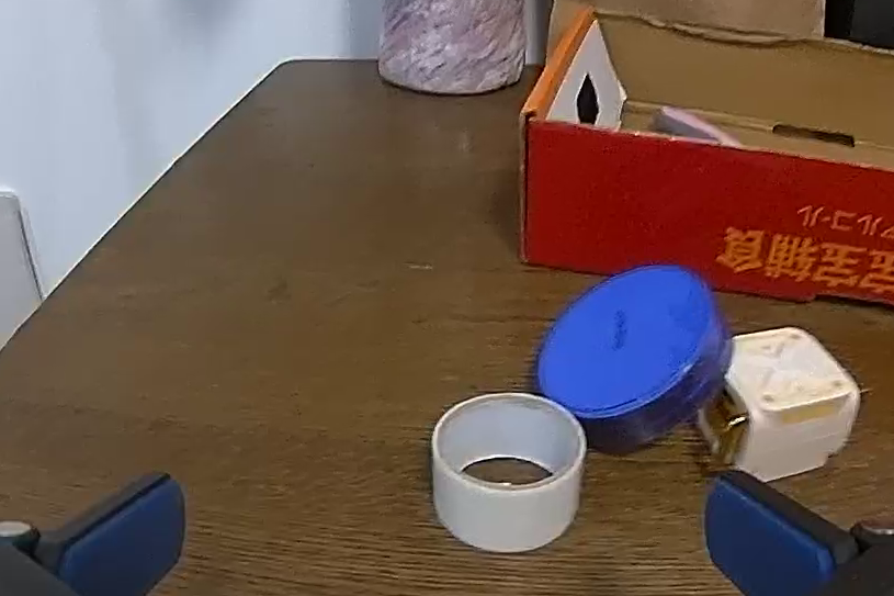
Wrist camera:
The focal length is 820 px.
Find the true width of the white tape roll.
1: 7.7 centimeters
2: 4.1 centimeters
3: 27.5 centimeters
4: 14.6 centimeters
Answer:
2: 4.1 centimeters
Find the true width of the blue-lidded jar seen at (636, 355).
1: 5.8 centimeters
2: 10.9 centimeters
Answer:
1: 5.8 centimeters
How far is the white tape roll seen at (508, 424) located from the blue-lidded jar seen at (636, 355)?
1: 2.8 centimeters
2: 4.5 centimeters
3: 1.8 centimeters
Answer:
2: 4.5 centimeters
